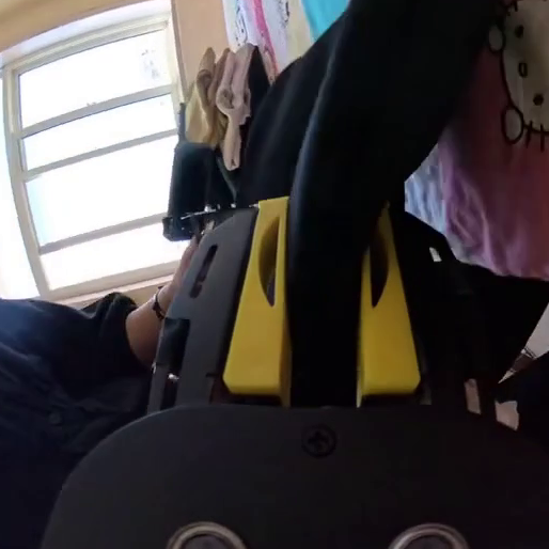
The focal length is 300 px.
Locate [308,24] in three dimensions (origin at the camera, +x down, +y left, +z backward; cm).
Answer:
(-32.0, -3.4, -29.7)

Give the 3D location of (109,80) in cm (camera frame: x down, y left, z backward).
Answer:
(-107.9, 104.1, -141.0)

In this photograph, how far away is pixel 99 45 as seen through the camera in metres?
1.32

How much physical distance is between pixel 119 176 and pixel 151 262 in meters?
0.54

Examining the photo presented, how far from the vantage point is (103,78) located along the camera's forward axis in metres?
1.40

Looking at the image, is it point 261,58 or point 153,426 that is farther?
point 261,58

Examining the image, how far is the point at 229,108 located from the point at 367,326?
2.069 feet

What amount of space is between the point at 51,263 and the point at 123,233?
1.825 feet

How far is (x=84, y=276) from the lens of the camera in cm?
171.7

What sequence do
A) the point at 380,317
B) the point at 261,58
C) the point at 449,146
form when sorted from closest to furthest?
the point at 380,317
the point at 449,146
the point at 261,58

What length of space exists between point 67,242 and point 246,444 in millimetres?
2052

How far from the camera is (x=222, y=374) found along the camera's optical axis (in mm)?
71

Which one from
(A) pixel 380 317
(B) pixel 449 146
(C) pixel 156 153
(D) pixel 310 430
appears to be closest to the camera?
(D) pixel 310 430

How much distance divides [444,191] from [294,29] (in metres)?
0.36

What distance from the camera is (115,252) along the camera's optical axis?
171.3 cm

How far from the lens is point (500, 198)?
131mm

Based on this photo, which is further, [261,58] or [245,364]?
[261,58]

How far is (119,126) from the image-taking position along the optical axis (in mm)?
1520

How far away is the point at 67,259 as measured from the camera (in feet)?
5.49

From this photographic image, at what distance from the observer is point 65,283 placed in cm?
170.9

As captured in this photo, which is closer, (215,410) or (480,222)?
(215,410)

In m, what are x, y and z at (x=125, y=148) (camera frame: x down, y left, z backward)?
(-0.690, 0.906, -1.566)

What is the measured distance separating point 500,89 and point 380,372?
14.6cm
